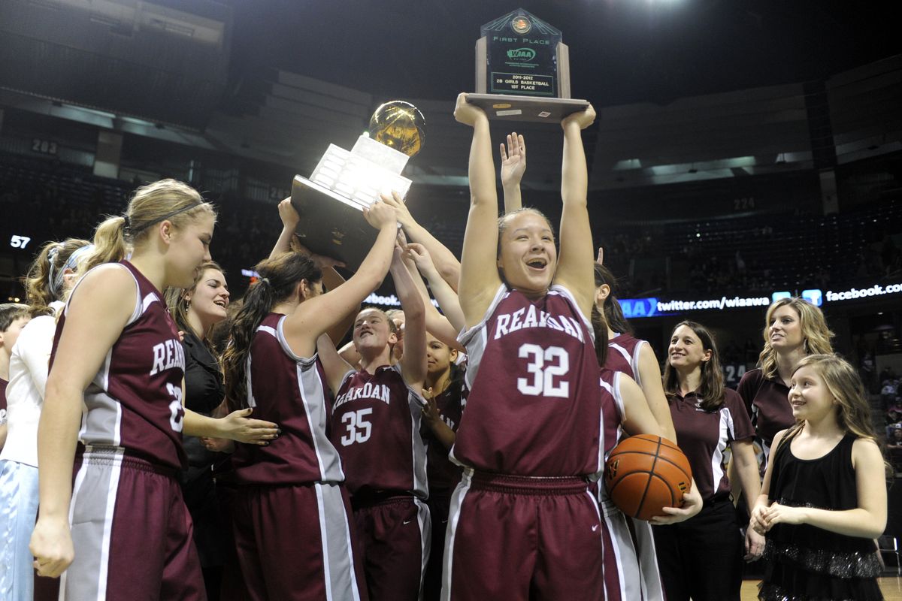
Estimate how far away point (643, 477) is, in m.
2.441
